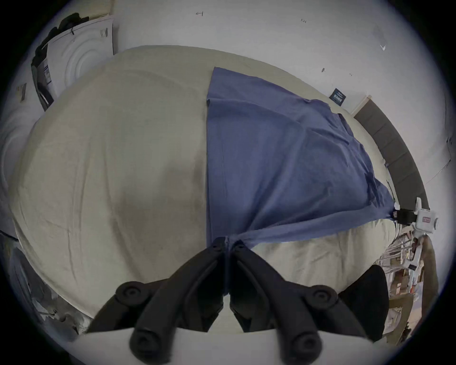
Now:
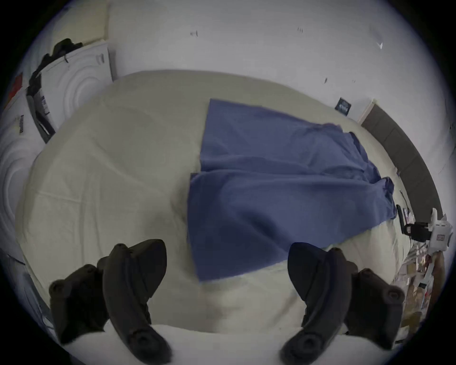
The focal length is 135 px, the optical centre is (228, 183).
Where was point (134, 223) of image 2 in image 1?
[145, 140]
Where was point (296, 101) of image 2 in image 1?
[291, 81]
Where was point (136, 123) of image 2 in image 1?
[147, 78]
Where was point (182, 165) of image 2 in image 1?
[191, 104]
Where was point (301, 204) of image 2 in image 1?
[289, 144]
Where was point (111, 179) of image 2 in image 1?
[125, 113]
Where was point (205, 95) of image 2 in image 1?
[209, 64]
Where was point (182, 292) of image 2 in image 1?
[184, 196]
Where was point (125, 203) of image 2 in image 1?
[137, 127]
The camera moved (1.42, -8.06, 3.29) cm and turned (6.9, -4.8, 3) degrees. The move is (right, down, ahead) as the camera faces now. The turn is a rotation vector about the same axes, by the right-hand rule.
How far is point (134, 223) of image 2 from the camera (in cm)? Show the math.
In image 1: (145, 140)
Lens distortion: too large to triangulate
Depth ≈ 13.2 cm
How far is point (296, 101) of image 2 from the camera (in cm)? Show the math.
In image 1: (291, 81)
Lens distortion: too large to triangulate
Depth ≈ 50.6 cm
